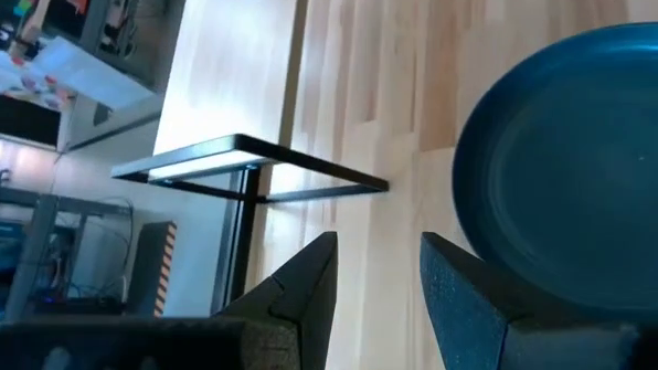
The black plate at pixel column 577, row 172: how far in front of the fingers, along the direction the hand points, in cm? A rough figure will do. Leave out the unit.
15
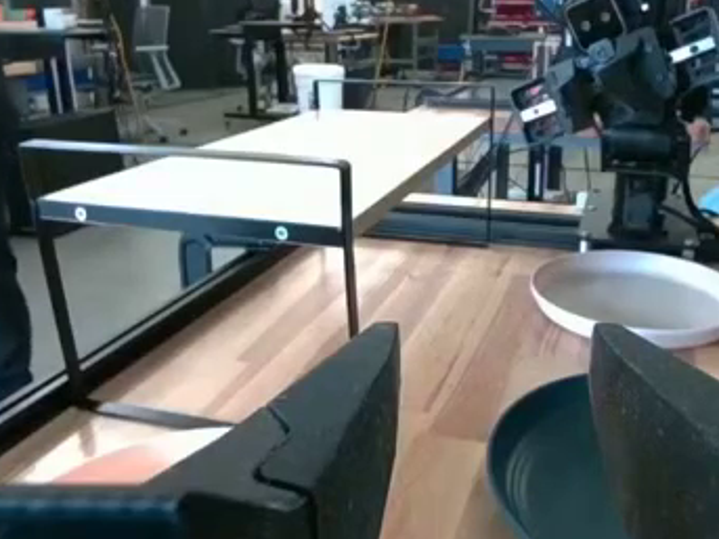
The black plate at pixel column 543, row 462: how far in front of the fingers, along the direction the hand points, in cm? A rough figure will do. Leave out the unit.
22
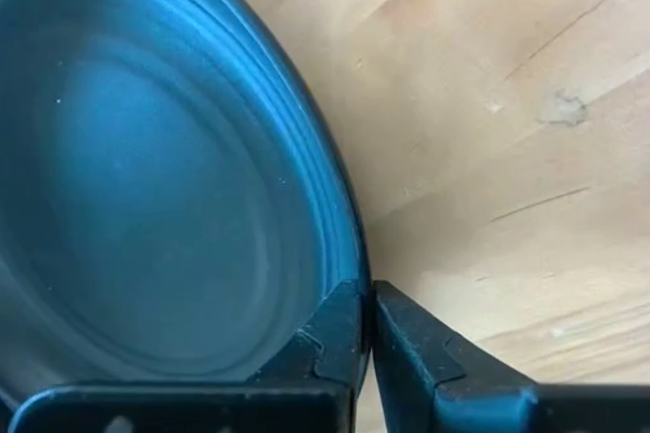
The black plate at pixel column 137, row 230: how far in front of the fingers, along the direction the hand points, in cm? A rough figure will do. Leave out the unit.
4
